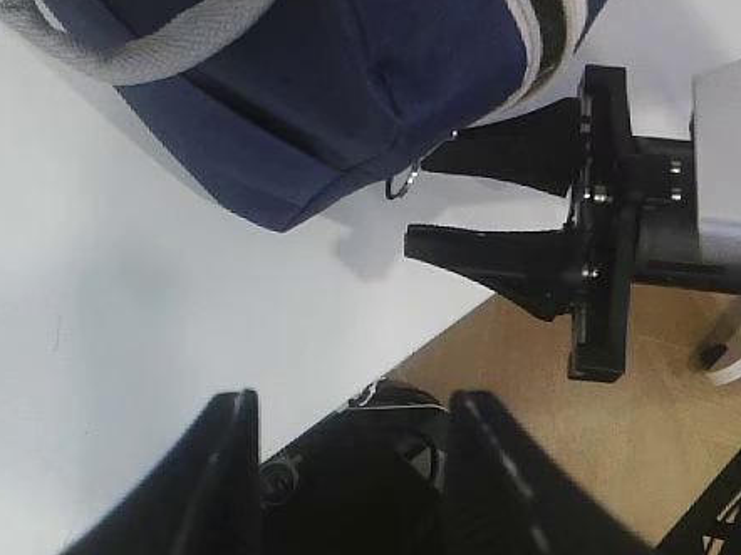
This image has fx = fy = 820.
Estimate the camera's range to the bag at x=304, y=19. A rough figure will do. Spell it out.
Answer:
two hundred forty millimetres
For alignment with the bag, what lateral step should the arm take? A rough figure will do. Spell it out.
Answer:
left by fourteen millimetres
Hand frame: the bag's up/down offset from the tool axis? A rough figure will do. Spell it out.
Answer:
up by forty-eight millimetres
